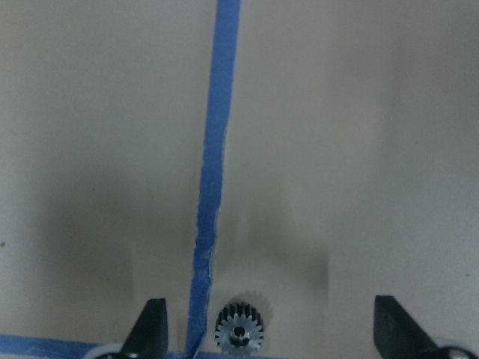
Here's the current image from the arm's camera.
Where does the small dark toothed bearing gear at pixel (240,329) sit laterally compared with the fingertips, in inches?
Left by 0.5 in
